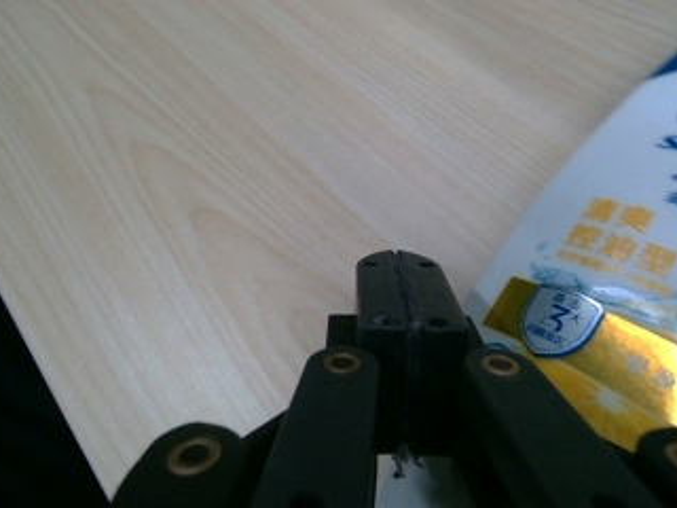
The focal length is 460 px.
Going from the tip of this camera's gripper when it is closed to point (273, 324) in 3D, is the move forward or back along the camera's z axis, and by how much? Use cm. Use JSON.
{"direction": "forward", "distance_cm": 2.4}

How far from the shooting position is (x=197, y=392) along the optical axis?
0.438 ft

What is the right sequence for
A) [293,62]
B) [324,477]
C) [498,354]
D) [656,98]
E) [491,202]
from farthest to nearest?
1. [293,62]
2. [491,202]
3. [656,98]
4. [498,354]
5. [324,477]

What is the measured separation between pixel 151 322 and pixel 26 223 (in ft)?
0.230

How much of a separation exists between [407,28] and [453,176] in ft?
0.216

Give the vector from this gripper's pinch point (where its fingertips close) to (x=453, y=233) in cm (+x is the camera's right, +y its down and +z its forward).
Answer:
(2.3, -1.2, 2.3)

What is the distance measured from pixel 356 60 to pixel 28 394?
0.239 metres

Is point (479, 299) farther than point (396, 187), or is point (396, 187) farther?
point (396, 187)

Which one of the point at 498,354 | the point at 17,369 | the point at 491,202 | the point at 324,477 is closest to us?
the point at 324,477

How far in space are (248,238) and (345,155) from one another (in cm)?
4.2

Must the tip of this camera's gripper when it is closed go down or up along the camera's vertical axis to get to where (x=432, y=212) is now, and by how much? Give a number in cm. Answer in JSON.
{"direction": "up", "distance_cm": 1.9}

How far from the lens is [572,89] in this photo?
0.145 m

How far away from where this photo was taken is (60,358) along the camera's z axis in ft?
0.481

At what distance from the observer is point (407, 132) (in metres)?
0.152

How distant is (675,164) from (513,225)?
0.042 metres

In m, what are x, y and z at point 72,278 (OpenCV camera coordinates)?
(-0.090, 0.008, 0.157)

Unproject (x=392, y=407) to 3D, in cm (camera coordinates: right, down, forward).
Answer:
(0.9, 2.5, 7.6)

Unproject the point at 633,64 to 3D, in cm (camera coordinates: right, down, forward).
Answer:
(9.5, -6.1, 14.4)

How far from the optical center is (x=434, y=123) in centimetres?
15.1

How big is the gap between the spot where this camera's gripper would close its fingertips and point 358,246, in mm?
30

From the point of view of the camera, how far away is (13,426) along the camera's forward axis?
243 mm

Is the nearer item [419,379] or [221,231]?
[419,379]

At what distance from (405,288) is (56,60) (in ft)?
0.657

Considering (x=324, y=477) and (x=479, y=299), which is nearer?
(x=324, y=477)

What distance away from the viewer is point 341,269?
0.138m

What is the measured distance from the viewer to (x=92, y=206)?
0.167 m

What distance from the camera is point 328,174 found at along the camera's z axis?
0.498 ft
